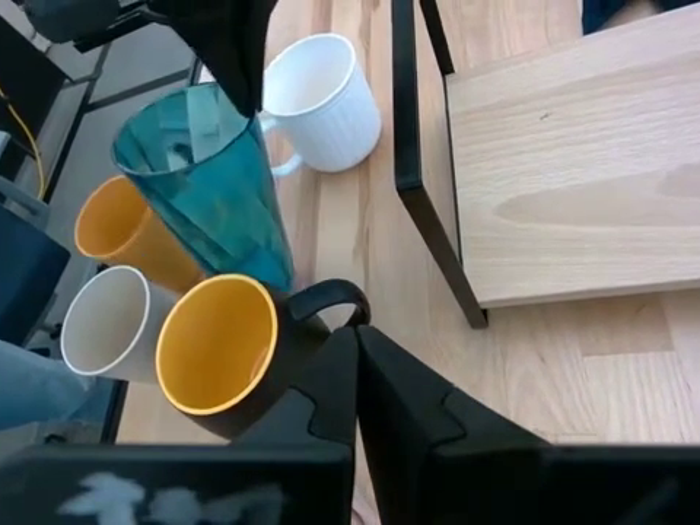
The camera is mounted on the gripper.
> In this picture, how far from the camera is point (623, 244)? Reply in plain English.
28.0 cm, roughly.
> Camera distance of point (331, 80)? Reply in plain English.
Approximately 39.0 cm.
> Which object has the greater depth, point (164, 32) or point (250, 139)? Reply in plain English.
Point (164, 32) is further away.
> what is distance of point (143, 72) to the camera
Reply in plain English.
Looks like 236.2 cm.
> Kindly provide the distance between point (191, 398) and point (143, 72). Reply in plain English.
Around 254.4 cm, point to point.
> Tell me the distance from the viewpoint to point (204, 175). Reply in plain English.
25.4 cm.
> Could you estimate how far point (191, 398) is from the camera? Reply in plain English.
Close to 27.6 cm.
